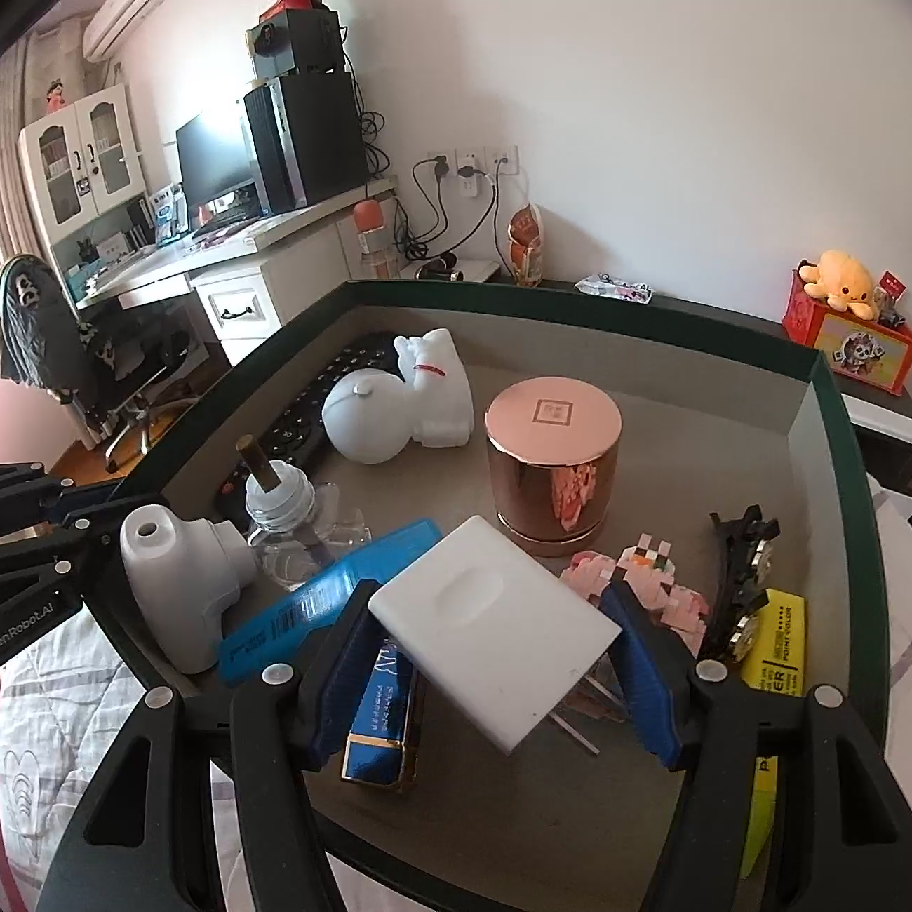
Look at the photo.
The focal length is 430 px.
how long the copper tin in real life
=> 66mm
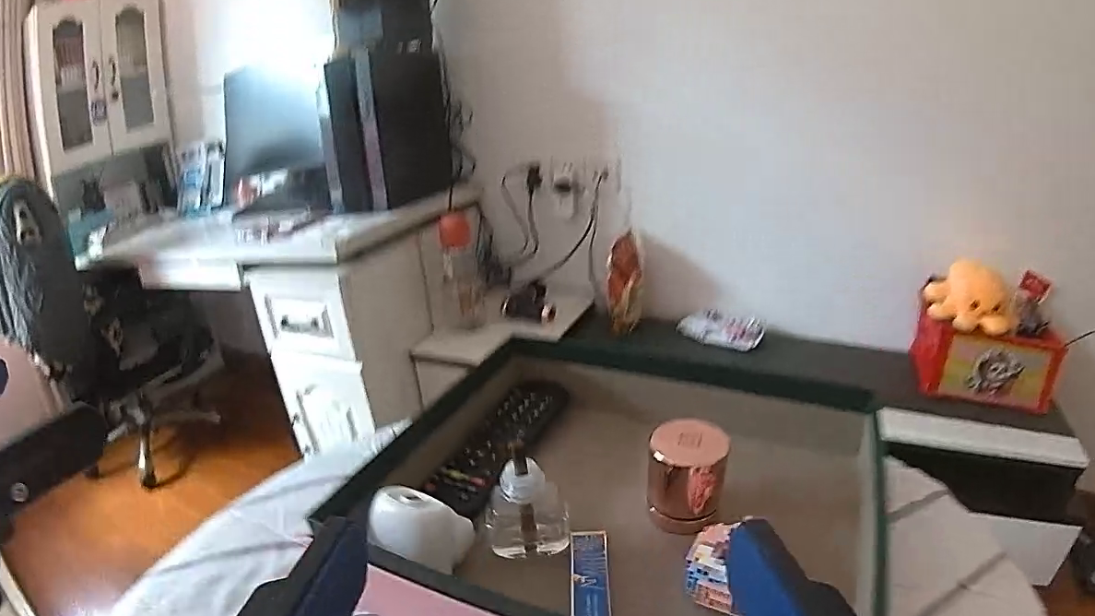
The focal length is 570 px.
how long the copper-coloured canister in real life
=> 67mm
